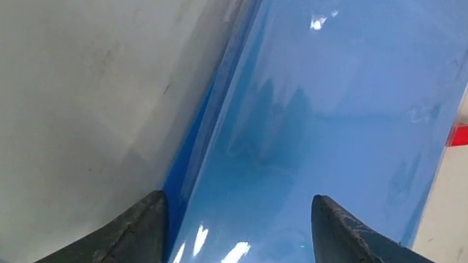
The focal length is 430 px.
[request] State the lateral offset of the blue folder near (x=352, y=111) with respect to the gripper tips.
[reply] For the blue folder near (x=352, y=111): 5.6 centimetres right.
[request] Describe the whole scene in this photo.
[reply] A shiny, flat blue object fills much of the view, reflecting light and dark shapes on its surface. It lies at an angle beside a pale grey surface on the left, with a small bit of red at the right edge. Two dark gripper fingertips reach in from the bottom of the photo.
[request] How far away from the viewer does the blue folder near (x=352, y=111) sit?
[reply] Close to 20.2 centimetres.
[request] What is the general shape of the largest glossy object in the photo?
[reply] Flat and rectangular, with rounded edges
